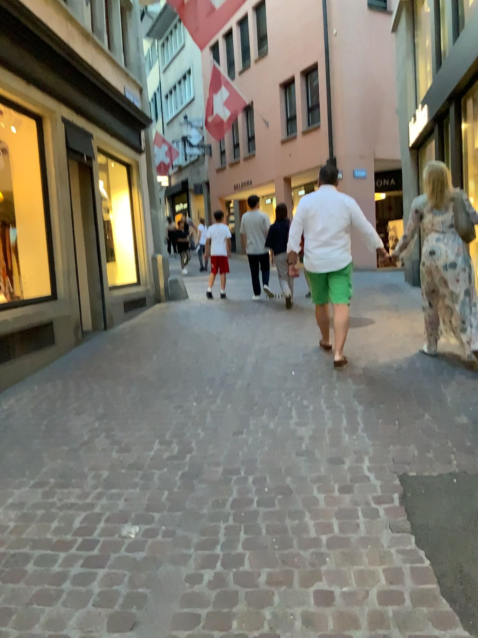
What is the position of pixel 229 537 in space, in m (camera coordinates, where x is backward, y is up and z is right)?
(-2.31, -0.93, -0.04)

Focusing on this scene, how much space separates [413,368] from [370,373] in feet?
1.19

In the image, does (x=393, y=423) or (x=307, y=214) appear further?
(x=307, y=214)

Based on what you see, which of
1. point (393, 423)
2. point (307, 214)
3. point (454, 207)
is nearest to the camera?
point (393, 423)

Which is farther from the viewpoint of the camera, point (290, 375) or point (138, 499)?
point (290, 375)

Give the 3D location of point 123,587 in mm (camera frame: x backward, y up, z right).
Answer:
(-2047, -1017, -436)

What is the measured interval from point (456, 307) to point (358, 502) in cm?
247

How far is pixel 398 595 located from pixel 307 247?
3275 mm

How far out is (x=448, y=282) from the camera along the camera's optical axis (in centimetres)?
443

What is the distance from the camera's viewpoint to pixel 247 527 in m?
2.38

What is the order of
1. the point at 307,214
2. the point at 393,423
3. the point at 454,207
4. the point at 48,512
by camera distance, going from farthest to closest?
the point at 307,214, the point at 454,207, the point at 393,423, the point at 48,512

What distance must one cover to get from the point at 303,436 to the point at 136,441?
3.47 feet

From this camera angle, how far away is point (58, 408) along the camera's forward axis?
4.15 meters

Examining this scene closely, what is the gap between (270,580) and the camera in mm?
2009

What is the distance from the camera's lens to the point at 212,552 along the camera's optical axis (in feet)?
7.27

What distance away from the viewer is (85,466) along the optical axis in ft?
10.2

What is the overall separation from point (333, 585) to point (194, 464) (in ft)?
4.16

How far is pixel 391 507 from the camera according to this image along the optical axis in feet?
8.04

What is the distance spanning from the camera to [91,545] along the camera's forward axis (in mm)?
2333

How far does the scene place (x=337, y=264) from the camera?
472 cm

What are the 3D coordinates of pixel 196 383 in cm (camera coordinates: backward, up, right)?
(-463, -55, -36)

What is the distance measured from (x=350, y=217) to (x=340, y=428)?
2.06 m
